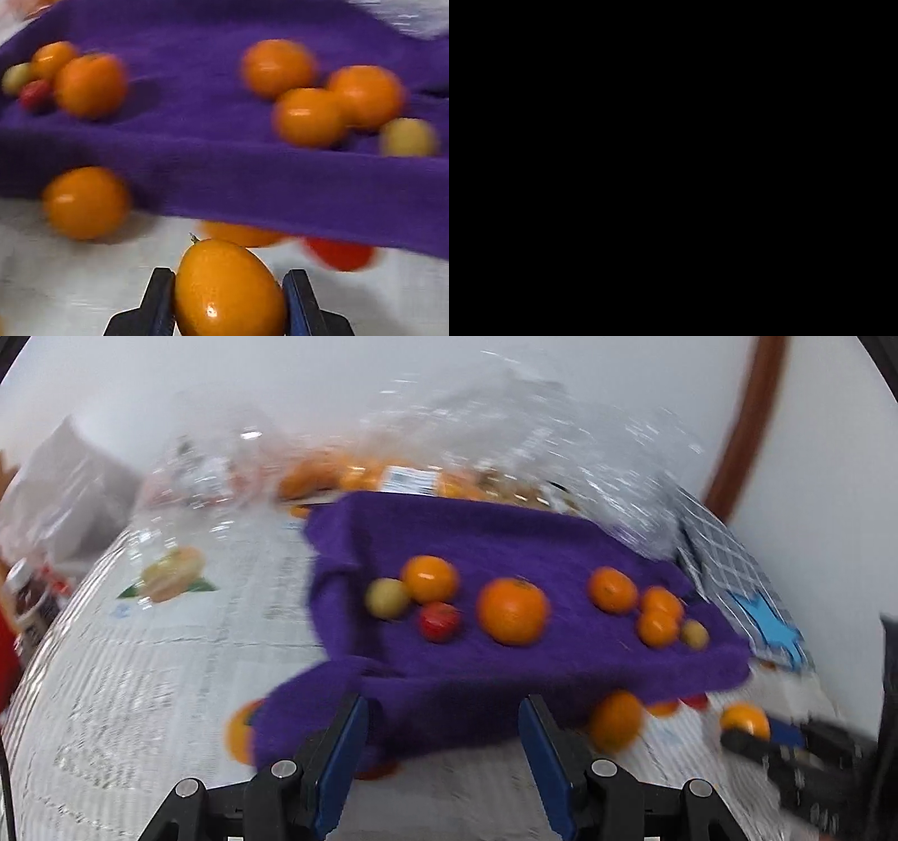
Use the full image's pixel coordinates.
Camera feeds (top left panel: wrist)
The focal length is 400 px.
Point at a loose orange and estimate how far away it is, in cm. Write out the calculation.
Position in the image: (86, 202)
Endpoints: (86, 167), (86, 241)
Apparent size = 241 - 167 = 74 px
Physical size ≈ 3.2 cm
Distance from the camera = focal length · physical size / apparent size = 400 · 3.2 / 74 = 17.3 cm
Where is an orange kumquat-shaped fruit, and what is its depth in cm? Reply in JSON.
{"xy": [230, 307], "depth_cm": 9.8}
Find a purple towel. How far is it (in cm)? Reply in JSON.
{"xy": [221, 153], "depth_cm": 15.7}
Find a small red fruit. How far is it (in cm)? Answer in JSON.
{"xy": [35, 93], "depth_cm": 23.7}
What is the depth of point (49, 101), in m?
0.24
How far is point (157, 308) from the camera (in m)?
0.09
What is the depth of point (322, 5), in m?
0.29
